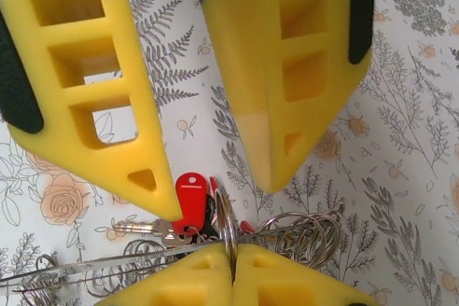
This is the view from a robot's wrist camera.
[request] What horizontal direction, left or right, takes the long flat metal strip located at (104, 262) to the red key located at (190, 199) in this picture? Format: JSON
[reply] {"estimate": "right"}
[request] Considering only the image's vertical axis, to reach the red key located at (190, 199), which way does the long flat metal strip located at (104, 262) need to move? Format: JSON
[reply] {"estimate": "up"}
